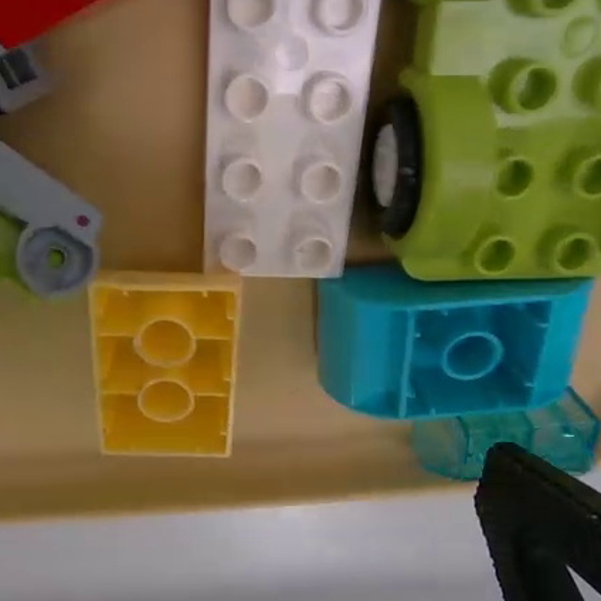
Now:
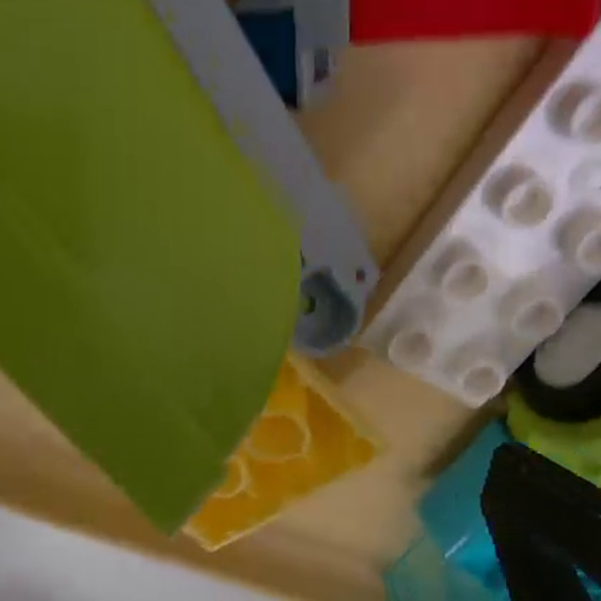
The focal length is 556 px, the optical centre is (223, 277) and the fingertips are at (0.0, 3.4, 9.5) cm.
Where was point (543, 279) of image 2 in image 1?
[309, 144]
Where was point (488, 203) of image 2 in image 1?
[222, 110]
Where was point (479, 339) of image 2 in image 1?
[292, 220]
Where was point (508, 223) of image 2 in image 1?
[244, 118]
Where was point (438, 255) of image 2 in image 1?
[215, 169]
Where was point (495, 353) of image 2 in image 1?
[313, 225]
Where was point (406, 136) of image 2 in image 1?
[147, 92]
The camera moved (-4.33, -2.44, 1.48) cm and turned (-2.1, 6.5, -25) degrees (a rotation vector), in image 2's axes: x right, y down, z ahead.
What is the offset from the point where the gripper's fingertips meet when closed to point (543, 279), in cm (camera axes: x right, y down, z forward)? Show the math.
Match in image 1: (309, 144)
Lens distortion: small
Without the rotation = (309, 144) rotated by (2.1, -6.5, 25) degrees = (300, 160)
Shift in x = 300 - 543 = -243 px
Pixels from centre = 300 - 223 = 77 px
Depth = (focal length * move right - pixels from centre * move ahead) / shift = (556 * (-4.33) - 77 * 1.48) / (-243) = (-2407.48 - 113.96) / (-243) = -2521.44 / (-243) = 10.4 cm
Right of the camera = (x - centre x) * depth / focal length = (543 - 223) * 10.4 / 556 = 6.0 cm
Down from the camera = (y - centre y) * depth / focal length = (279 - 277) * 10.4 / 556 = 0.0 cm
From the fingertips = (right, down, depth) - fingertips = (6.0, 0.0, 10.4) - (0.0, 3.4, 9.5) = (6.0, -3.4, 0.9) cm
Between the fingers? no
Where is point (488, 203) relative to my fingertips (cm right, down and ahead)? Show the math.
Match in image 1: (222, 110)
Lens distortion: small
Without the rotation = (222, 110) rotated by (2.1, -6.5, 25) degrees = (236, 90)
Shift in x = 236 - 488 = -252 px
Pixels from centre = 236 - 223 = 13 px
Depth = (focal length * move right - pixels from centre * move ahead) / shift = (556 * (-4.33) - 13 * 1.48) / (-252) = (-2407.48 - 19.24) / (-252) = -2426.72 / (-252) = 9.6 cm
Right of the camera = (x - centre x) * depth / focal length = (488 - 223) * 9.6 / 556 = 4.6 cm
Down from the camera = (y - centre y) * depth / focal length = (203 - 277) * 9.6 / 556 = -1.3 cm
From the fingertips = (right, down, depth) - fingertips = (4.6, -1.3, 9.6) - (0.0, 3.4, 9.5) = (4.6, -4.7, 0.1) cm
Between the fingers? no
